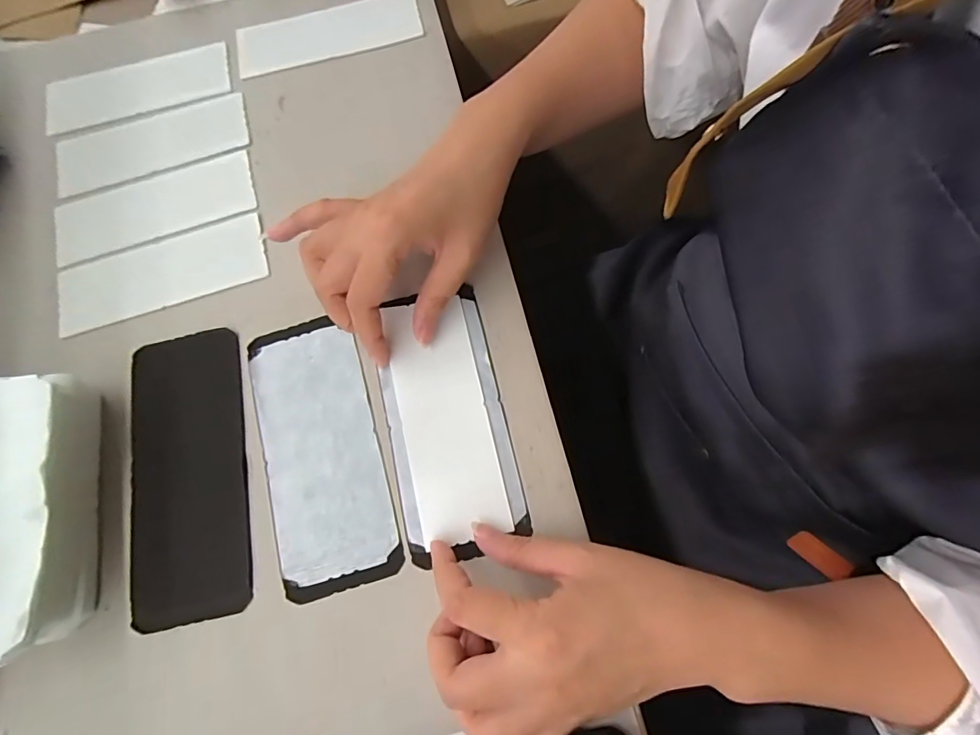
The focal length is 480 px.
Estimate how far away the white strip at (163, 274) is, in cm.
33.2
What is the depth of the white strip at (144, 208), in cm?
35.0
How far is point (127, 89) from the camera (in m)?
0.38
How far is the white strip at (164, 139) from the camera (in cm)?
36.4
